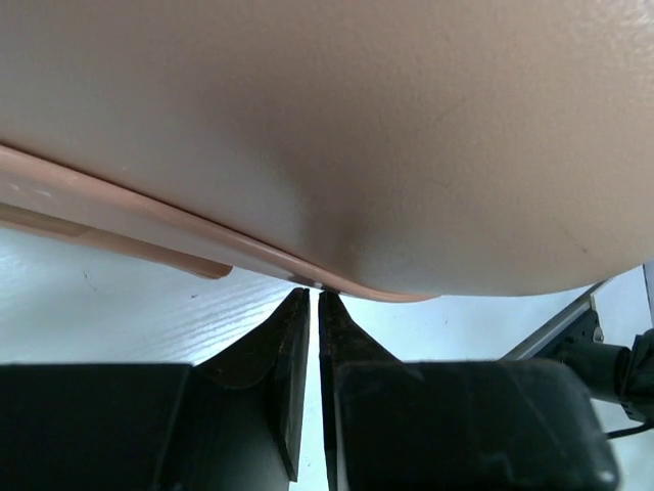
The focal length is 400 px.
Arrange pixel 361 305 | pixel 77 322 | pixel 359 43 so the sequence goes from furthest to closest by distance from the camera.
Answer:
pixel 361 305 > pixel 77 322 > pixel 359 43

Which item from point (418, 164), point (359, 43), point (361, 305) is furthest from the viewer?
point (361, 305)

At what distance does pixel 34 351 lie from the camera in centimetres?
17.9

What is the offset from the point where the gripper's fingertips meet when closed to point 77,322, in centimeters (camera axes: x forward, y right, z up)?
(4.0, -11.3, -1.8)

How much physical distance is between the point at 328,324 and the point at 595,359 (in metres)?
0.441

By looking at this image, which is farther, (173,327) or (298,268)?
(173,327)

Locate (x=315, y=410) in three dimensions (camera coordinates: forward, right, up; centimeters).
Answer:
(27.0, -0.8, -10.8)

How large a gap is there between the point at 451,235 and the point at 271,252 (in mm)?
52

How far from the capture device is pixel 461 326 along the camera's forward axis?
360mm

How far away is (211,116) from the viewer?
0.079 m

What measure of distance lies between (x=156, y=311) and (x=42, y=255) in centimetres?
5.8

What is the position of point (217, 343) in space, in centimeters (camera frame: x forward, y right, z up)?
(23.0, -6.3, -5.3)

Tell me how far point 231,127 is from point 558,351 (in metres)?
0.491

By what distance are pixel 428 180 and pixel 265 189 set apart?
3.8cm

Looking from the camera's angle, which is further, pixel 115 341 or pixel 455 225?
pixel 115 341

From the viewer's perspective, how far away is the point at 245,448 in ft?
0.233

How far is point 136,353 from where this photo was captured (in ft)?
0.669

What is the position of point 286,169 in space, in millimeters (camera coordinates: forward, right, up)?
(90, -9, 18)

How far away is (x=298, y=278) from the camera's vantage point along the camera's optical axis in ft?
0.442

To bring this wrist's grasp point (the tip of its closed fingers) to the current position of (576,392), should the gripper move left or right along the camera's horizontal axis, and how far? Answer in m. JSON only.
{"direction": "right", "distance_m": 0.027}

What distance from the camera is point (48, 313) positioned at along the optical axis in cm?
18.3

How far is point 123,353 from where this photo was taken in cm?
20.0

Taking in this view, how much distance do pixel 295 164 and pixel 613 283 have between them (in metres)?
0.644

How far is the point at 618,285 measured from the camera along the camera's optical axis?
575 mm

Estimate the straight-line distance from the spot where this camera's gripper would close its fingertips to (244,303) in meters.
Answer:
0.102

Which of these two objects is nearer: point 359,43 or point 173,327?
point 359,43

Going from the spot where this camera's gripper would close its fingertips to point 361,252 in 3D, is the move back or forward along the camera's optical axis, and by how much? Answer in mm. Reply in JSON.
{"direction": "back", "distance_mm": 31}
